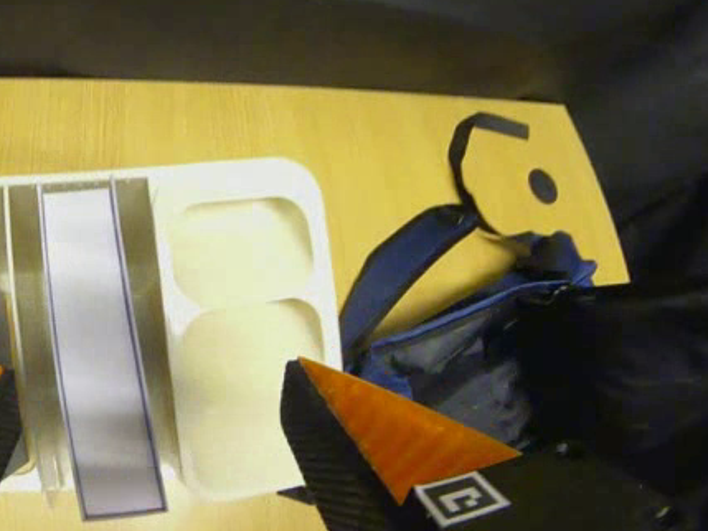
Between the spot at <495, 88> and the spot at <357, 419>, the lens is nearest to the spot at <357, 419>.
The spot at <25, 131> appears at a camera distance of 15.7 inches.
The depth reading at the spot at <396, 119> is 23.3 inches.
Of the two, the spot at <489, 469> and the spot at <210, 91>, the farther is the spot at <210, 91>.
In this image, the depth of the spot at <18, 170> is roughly 15.1 inches.
